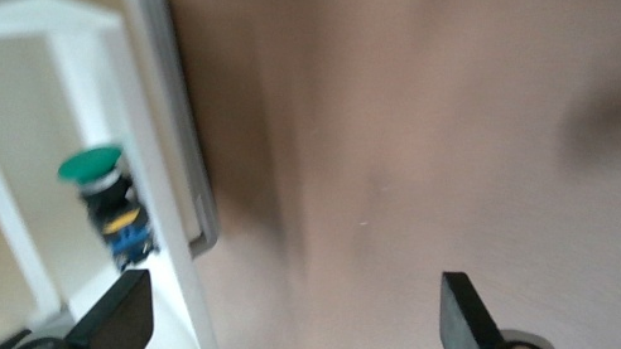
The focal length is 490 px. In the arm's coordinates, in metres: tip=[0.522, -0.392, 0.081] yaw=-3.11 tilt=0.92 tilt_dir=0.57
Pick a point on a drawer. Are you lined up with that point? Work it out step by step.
Drawer: at (164, 184)
Where the gripper would land, going straight down: (447, 190)
Offset right in the picture: about -0.167 m
Offset up in the picture: about -0.057 m
Picture right, in the arm's axes = (cos(yaw), sin(yaw)) = (cos(-3.11), sin(-3.11)) = (-1.000, -0.032)
Picture up, in the arm's axes = (-sin(yaw), cos(yaw)) = (0.032, -1.000)
Move = offset right * picture right + offset up * picture up = -0.167 * (-1.000, -0.032) + (-0.057) * (0.032, -1.000) = (0.165, 0.062) m
Goal = tip + move = (0.522, -0.392) + (0.165, 0.062) = (0.687, -0.330) m
Length of the move = sqrt(0.165^2 + 0.062^2) = 0.176 m
Lined up (within 0.02 m)? 0.176 >= 0.02, so no
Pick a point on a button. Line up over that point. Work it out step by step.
Button: at (96, 171)
Where the gripper would land, going straight down: (447, 190)
Offset right in the picture: about -0.195 m
Offset up in the picture: about -0.045 m, ignoring height (the point only appears above the landing spot because of the viewpoint)
Picture right, in the arm's axes = (cos(yaw), sin(yaw)) = (cos(-3.11), sin(-3.11)) = (-1.000, -0.032)
Picture up, in the arm's axes = (-sin(yaw), cos(yaw)) = (0.032, -1.000)
Move = offset right * picture right + offset up * picture up = -0.195 * (-1.000, -0.032) + (-0.045) * (0.032, -1.000) = (0.194, 0.051) m
Goal = tip + move = (0.522, -0.392) + (0.194, 0.051) = (0.716, -0.341) m
Length of the move = sqrt(0.194^2 + 0.051^2) = 0.201 m
Lined up to begin with (within 0.02 m)? 0.201 >= 0.02, so no
